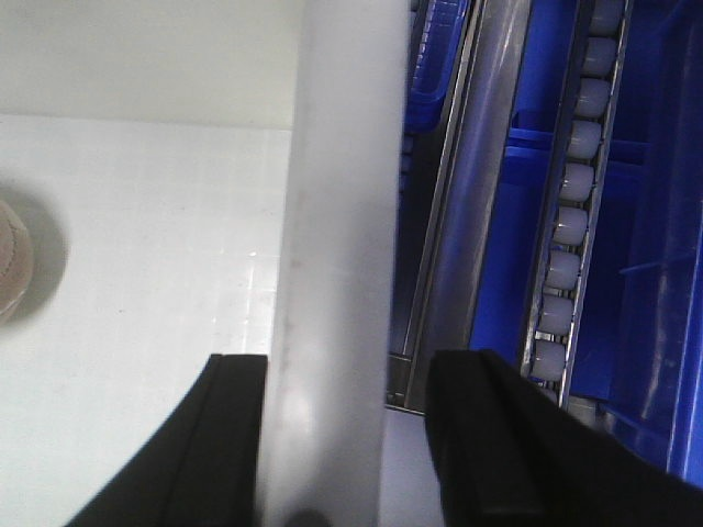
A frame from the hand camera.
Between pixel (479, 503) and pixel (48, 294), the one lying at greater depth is pixel (48, 294).
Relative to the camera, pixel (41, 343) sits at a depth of three hundred eight millimetres.
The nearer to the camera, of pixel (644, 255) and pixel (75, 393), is pixel (75, 393).
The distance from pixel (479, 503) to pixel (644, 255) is three hundred twenty-four millimetres.
